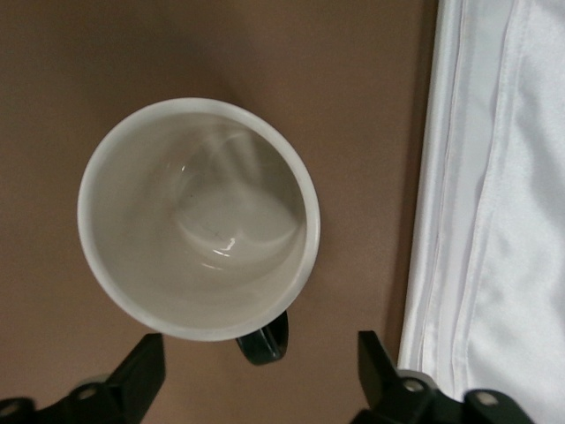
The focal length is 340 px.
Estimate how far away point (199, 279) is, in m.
0.181
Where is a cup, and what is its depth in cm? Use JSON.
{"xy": [199, 211], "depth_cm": 20.7}
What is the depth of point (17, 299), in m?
0.234
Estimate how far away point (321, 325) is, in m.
0.224
